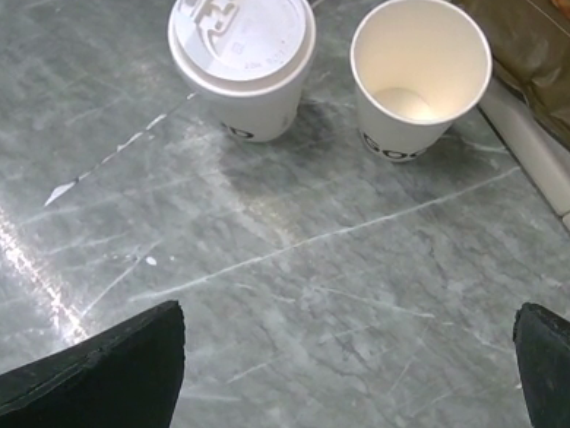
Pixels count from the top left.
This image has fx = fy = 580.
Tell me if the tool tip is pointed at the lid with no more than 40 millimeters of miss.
No
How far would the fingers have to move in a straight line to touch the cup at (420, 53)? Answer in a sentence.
The fingertips are 308 millimeters from the cup at (420, 53).
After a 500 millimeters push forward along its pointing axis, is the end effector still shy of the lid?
No
